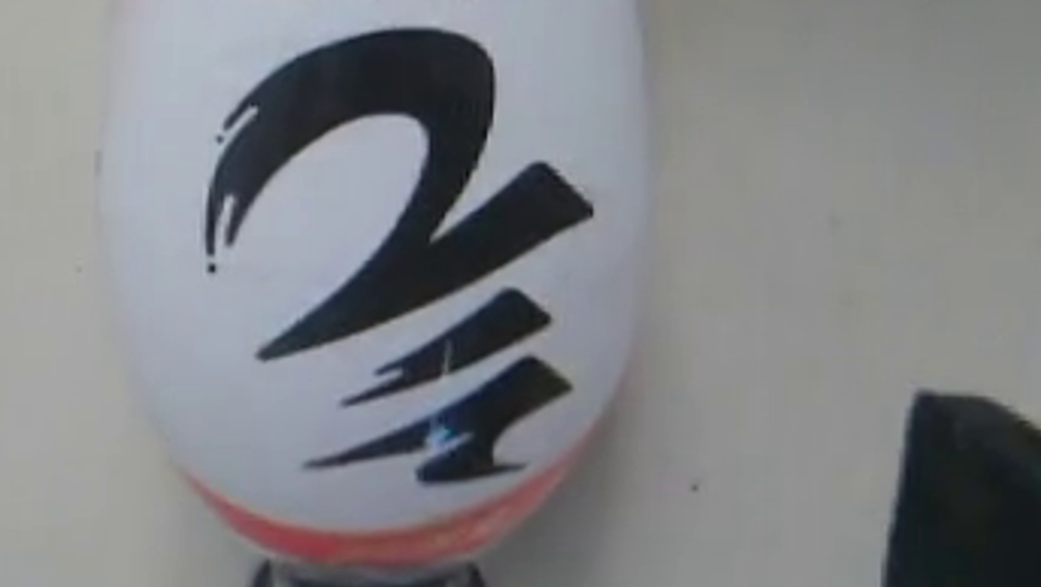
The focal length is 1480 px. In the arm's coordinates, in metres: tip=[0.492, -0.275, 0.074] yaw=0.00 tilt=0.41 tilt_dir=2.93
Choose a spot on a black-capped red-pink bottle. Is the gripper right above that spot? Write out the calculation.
Black-capped red-pink bottle: pixel (379, 167)
Going straight down, the gripper lands at: (500, 317)
Error right in the image ≈ -0.012 m
Error up in the image ≈ 0.016 m
Image right, in the arm's axes = (cos(yaw), sin(yaw)) = (cos(0.00), sin(0.00)) = (1.000, 0.000)
Image up, in the arm's axes = (-sin(yaw), cos(yaw)) = (0.000, 1.000)
Move = error right * image right + error up * image up = -0.012 * (1.000, 0.000) + 0.016 * (0.000, 1.000) = (-0.012, 0.016) m
Target = tip + move = (0.492, -0.275) + (-0.012, 0.016) = (0.480, -0.259) m
Length of the move = sqrt((-0.012)^2 + 0.016^2) = 0.02000 m
Lined up (within 0.02 m)? 0.02000 >= 0.02, so no
